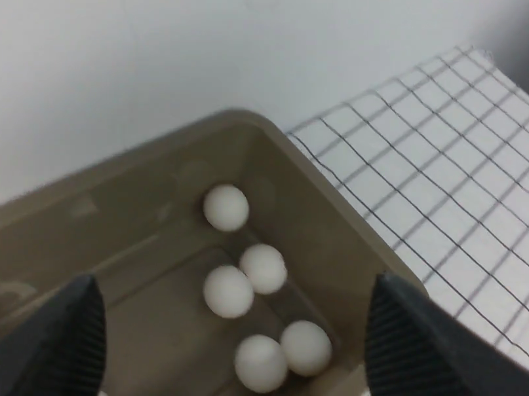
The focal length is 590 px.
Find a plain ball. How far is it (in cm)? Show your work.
Pixel: (261, 368)
Opposite edges: (235, 372), (283, 356)
Size in the image = √((283 - 235)² + (372 - 356)²) = 51 px
Actual size ≈ 4.1 cm
Depth = focal length · actual size / size in the image = 590 · 4.1 / 51 = 47.4 cm
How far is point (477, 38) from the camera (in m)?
0.72
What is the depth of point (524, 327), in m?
0.59
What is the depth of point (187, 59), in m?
0.41
